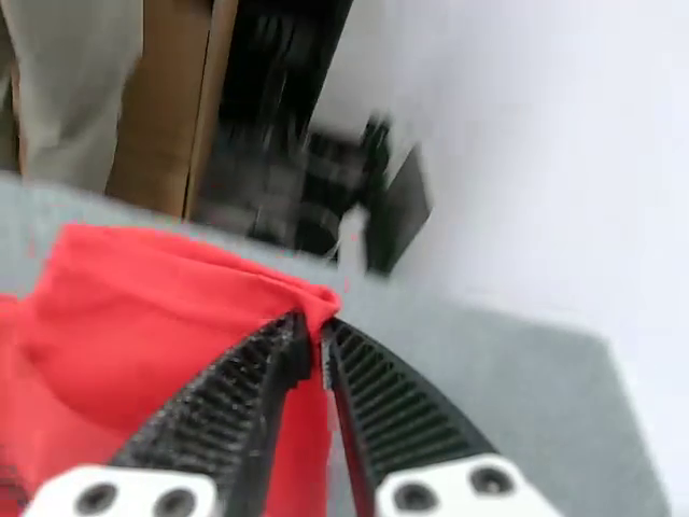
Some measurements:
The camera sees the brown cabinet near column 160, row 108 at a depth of 39.9 inches.
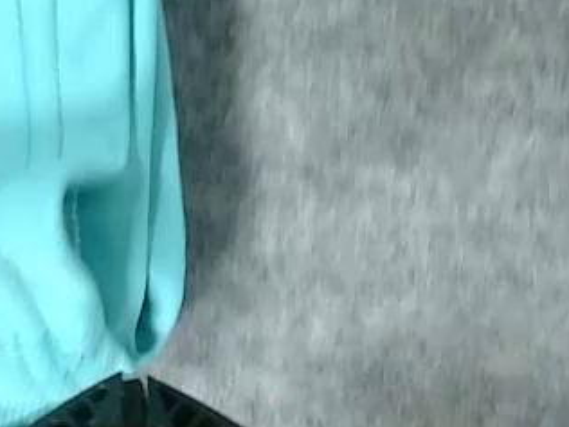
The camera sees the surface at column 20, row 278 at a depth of 6.0 inches.
